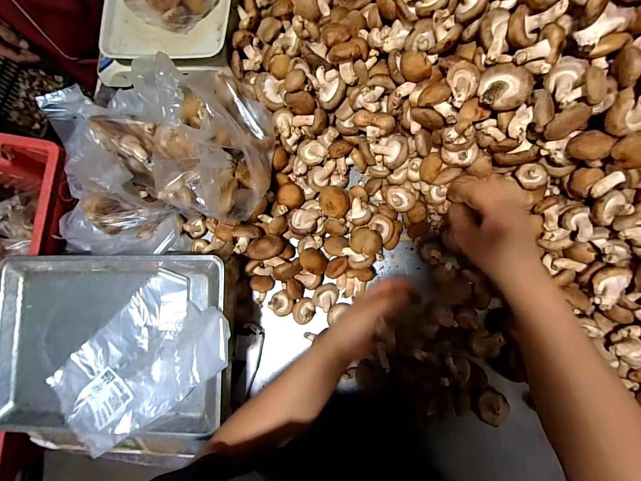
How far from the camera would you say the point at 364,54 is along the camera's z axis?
44.0cm

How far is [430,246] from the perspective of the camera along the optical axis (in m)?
0.497

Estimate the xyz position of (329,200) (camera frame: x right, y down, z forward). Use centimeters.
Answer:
(1.5, -6.3, 47.0)

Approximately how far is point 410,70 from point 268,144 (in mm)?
223

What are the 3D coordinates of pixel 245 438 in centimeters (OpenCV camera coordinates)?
(-8.6, 23.0, 34.6)

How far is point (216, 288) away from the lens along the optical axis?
1.358ft

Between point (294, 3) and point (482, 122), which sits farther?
point (294, 3)

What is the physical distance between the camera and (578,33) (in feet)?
1.097

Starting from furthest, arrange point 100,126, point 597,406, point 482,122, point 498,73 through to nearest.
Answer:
1. point 100,126
2. point 482,122
3. point 498,73
4. point 597,406

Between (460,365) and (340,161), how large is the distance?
376 millimetres

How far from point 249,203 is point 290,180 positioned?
0.126 m

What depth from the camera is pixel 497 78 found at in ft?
1.160

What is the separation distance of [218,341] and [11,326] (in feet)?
1.158

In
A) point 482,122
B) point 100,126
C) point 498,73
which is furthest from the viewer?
point 100,126

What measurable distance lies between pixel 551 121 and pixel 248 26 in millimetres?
497

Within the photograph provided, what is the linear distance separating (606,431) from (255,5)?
29.88 inches

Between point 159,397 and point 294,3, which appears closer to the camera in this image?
point 159,397

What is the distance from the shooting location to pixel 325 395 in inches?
14.54

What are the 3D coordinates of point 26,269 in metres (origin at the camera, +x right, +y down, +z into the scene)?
(-0.452, 0.045, 0.458)

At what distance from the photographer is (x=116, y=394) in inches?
16.75

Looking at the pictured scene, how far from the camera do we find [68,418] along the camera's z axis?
418mm

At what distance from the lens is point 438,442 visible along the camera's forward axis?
0.491 meters

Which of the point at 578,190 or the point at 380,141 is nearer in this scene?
the point at 578,190
